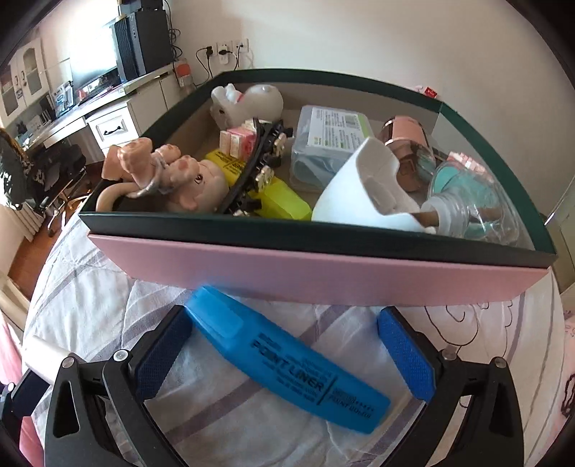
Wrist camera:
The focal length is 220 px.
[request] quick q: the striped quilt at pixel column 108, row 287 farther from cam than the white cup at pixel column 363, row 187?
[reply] yep
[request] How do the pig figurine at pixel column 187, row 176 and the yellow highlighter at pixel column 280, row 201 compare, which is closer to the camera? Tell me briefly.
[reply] Going with the pig figurine.
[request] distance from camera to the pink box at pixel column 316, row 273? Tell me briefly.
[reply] The depth is 80 mm.
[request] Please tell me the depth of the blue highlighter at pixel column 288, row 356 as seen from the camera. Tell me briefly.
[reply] The blue highlighter at pixel column 288, row 356 sits about 82 mm away.
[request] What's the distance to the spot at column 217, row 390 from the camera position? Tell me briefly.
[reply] It's 81 mm away.
